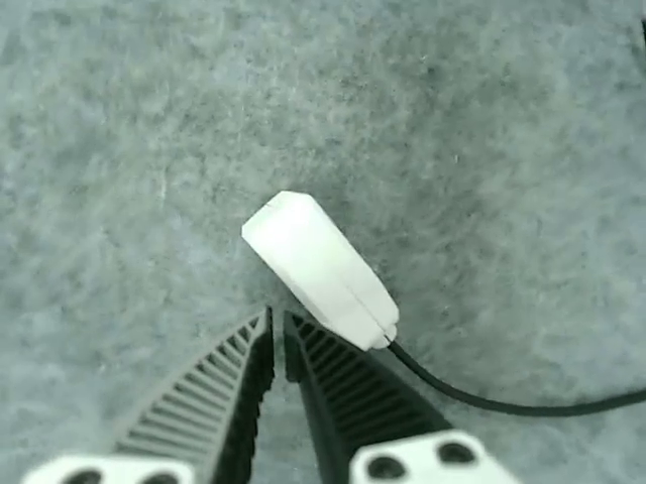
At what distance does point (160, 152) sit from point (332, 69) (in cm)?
6.4

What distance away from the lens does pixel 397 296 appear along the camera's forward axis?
0.525 ft

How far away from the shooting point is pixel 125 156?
0.142 m

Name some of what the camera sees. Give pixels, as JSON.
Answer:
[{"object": "black cable", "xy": [485, 402]}, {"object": "white socket block", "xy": [318, 266]}]

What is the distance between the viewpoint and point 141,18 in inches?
5.66

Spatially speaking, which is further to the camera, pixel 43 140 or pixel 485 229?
pixel 485 229

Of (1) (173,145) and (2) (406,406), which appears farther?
(1) (173,145)

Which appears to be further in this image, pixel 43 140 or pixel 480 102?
pixel 480 102

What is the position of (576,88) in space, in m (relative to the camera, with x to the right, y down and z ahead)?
(0.098, -0.059, 0.176)

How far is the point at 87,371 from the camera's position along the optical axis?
0.140 metres

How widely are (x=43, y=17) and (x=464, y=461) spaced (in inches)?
6.39

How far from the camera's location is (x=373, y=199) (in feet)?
0.521

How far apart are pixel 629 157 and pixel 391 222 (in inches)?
4.06

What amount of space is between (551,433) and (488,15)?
15.8 cm

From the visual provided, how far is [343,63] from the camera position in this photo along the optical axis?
15.8 centimetres

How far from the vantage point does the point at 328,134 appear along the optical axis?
156mm

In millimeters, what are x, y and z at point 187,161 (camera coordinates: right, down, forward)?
(-43, -26, 146)

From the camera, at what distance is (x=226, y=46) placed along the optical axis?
0.149m
